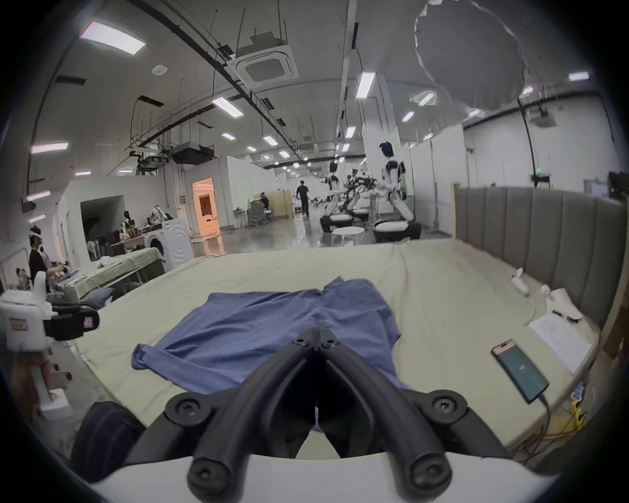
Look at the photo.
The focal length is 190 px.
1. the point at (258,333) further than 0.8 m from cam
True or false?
false
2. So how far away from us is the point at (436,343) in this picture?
0.307 m
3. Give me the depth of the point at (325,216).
4.145 m
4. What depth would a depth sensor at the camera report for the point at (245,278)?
0.810 m
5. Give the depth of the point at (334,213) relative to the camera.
4.518 m
